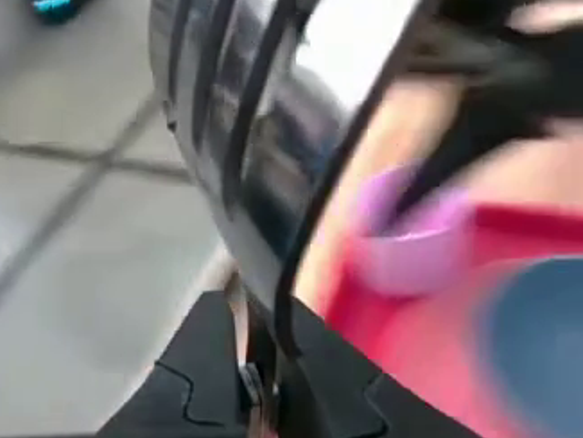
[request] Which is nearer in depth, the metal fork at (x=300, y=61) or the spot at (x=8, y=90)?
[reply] metal fork at (x=300, y=61)
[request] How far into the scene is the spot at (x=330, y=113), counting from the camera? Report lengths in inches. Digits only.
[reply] 2.9
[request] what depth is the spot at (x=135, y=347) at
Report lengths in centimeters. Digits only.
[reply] 158.6
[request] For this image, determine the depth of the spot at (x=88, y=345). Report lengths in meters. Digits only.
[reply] 1.618
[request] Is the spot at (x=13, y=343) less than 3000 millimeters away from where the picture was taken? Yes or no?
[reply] yes
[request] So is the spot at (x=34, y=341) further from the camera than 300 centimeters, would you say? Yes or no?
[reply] no
